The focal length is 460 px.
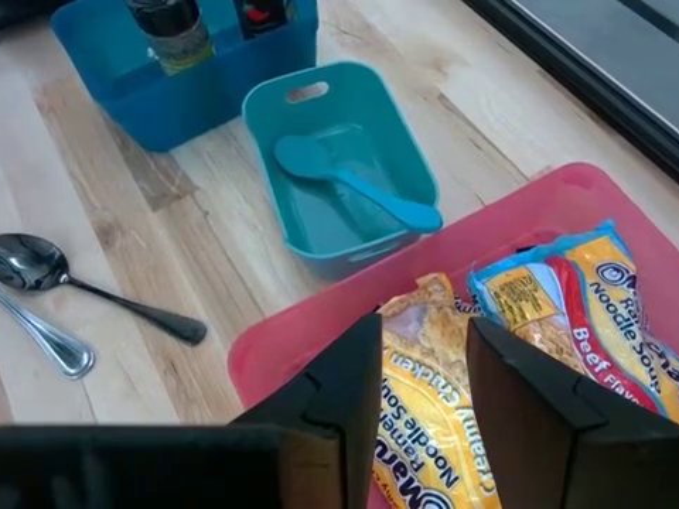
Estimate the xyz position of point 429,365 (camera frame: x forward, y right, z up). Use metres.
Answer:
(0.257, 0.052, -0.063)

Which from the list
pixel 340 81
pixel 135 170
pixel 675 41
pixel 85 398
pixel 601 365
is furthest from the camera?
pixel 675 41

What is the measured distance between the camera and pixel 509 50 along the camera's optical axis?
424 mm

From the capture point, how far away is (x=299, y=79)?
0.349 metres

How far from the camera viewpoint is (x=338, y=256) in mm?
278

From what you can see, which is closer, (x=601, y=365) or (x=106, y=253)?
(x=601, y=365)

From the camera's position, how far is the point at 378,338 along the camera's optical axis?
91 millimetres

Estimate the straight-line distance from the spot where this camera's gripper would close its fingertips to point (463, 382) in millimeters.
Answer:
157

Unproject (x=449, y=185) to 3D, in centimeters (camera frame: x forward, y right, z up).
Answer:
(36.3, 8.9, 5.5)

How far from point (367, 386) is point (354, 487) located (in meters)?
0.015

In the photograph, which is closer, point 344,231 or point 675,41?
point 344,231

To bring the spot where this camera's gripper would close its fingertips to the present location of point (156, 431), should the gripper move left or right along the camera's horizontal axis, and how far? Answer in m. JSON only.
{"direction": "left", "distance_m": 0.035}

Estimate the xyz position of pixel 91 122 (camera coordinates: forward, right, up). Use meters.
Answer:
(0.423, -0.216, 0.116)

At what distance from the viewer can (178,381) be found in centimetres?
31.2

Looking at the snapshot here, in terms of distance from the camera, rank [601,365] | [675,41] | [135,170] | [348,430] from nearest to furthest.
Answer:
[348,430] < [601,365] < [135,170] < [675,41]

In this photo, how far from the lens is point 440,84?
1.352ft

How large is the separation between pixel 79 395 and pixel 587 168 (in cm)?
36.2

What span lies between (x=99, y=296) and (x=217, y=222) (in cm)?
9.6

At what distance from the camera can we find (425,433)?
0.239 m

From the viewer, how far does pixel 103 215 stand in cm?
37.7

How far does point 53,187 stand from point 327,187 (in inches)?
8.79

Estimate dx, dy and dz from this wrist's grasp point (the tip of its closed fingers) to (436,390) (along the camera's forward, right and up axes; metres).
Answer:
(0.141, 0.033, -0.056)

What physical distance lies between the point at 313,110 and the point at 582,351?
10.40 inches

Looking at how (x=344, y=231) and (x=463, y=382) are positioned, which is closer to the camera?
(x=463, y=382)

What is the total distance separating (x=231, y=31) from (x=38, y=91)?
189mm

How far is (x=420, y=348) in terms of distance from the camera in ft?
0.865

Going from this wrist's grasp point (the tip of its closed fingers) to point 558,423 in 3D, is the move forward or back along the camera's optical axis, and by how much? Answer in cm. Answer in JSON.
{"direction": "back", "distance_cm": 4.9}
